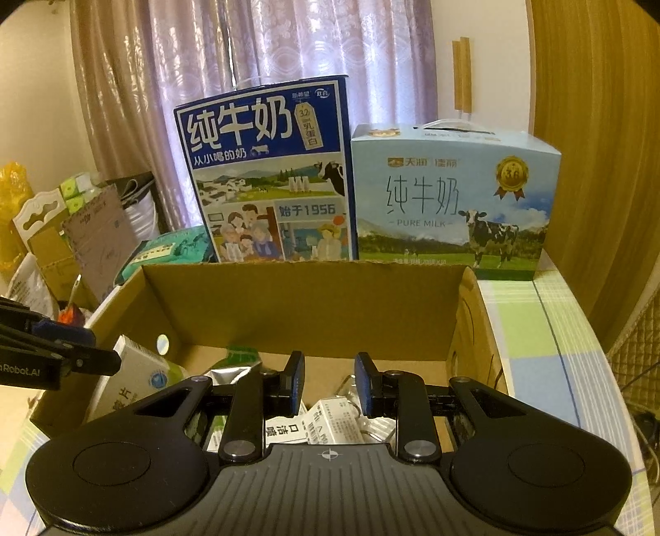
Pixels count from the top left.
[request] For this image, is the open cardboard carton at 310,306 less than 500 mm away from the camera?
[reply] Yes
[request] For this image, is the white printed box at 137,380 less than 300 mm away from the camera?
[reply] Yes
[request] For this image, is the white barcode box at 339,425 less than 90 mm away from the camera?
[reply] No
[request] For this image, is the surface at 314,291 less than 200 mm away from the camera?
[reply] No
